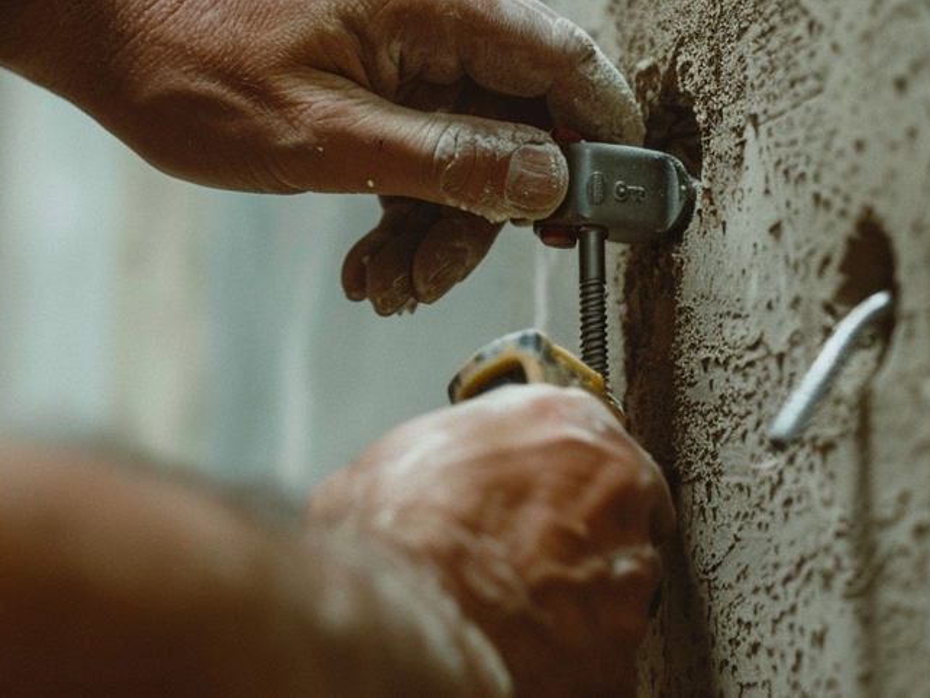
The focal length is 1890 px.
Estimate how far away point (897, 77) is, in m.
0.493
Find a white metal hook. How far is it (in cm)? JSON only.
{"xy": [826, 369], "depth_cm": 48.9}
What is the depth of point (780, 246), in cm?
54.8
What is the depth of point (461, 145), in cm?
59.5
